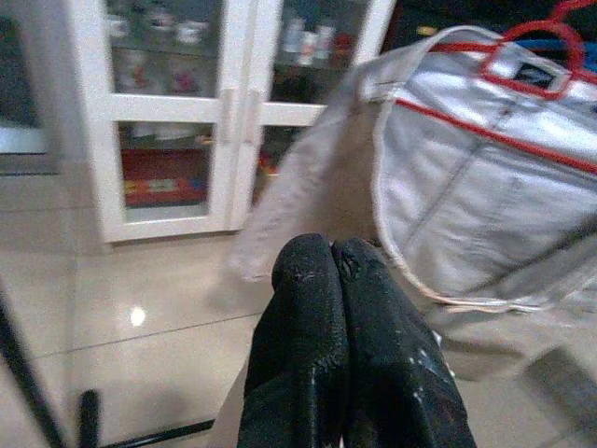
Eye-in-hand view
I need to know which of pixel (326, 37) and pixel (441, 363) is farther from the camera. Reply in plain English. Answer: Pixel (326, 37) is the more distant one.
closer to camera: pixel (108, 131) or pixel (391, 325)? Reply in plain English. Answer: Closer: pixel (391, 325)
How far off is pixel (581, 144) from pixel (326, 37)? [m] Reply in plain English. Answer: approx 0.781 m
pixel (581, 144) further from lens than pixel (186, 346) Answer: no
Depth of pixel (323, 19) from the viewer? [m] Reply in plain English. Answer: 0.966 m, roughly.
